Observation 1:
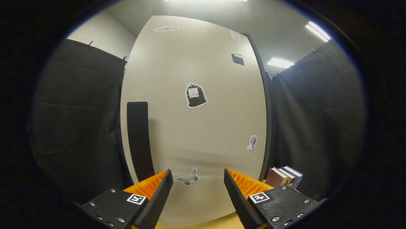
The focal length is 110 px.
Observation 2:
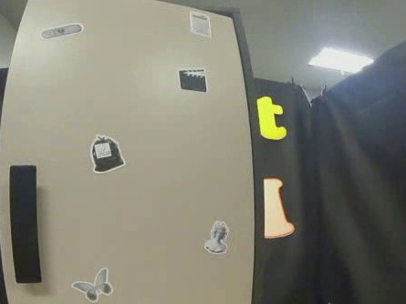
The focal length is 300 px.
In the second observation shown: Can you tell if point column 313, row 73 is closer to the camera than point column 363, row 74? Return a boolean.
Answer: false
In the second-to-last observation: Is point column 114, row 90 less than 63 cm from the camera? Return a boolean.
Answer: false
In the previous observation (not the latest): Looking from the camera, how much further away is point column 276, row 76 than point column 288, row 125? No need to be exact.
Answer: 27 cm
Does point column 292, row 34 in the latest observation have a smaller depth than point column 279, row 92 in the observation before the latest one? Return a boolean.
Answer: false
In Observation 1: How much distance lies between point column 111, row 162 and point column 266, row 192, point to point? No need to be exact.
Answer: 107 cm
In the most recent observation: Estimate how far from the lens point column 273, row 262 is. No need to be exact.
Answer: 116 cm
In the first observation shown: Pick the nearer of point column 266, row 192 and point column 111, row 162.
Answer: point column 266, row 192
